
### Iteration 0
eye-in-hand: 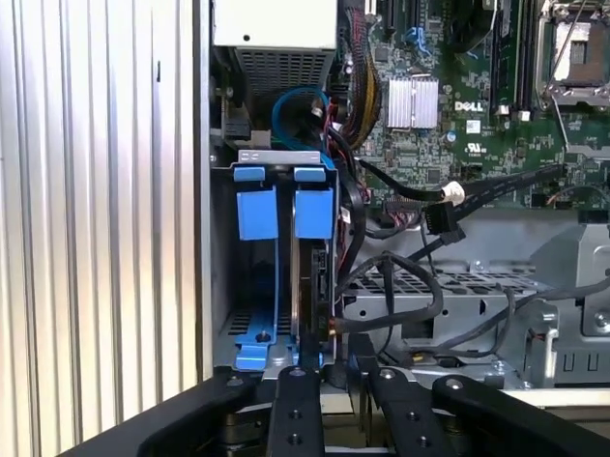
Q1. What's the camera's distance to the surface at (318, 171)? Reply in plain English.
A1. Estimated at 0.202 m.

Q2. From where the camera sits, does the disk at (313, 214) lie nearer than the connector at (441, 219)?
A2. Nope

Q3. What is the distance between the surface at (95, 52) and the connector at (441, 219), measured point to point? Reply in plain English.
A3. Somewhere around 0.340 m.

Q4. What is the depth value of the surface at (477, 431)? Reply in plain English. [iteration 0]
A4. Somewhere near 0.094 m.

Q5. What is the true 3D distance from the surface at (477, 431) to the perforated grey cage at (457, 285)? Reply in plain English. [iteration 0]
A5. It comes to 0.231 m.


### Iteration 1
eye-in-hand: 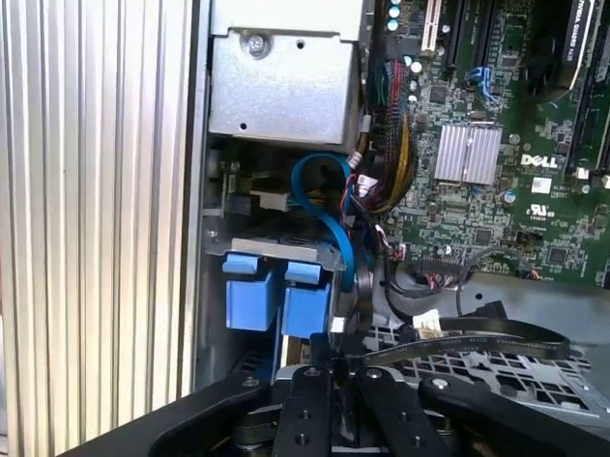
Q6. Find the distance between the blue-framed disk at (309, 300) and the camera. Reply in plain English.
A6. 0.192 m.

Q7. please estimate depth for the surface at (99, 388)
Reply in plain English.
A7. I'd estimate 0.407 m.

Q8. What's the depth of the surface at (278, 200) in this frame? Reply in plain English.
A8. Looks like 0.240 m.

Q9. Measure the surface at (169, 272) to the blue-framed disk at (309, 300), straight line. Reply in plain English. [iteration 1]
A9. About 0.070 m.

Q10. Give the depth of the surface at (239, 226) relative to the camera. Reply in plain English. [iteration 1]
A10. The depth is 0.226 m.

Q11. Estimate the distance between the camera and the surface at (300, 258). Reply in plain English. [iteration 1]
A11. Close to 0.190 m.

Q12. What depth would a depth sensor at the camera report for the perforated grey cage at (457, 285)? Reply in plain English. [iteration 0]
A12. 0.311 m, roughly.

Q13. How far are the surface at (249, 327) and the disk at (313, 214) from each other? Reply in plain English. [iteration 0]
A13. Somewhere around 0.107 m.

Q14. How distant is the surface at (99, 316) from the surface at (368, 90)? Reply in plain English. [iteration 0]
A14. ~0.313 m

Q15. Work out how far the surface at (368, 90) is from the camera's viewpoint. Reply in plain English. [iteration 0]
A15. I'd estimate 0.264 m.

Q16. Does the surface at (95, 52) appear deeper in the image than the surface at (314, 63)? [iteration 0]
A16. Yep

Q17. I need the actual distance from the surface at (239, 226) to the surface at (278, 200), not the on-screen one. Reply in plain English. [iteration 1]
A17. It's about 0.031 m.

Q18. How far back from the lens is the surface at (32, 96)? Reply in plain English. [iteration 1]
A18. It's 0.369 m away.

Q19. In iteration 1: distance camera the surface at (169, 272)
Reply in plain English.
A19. 0.186 m, roughly.

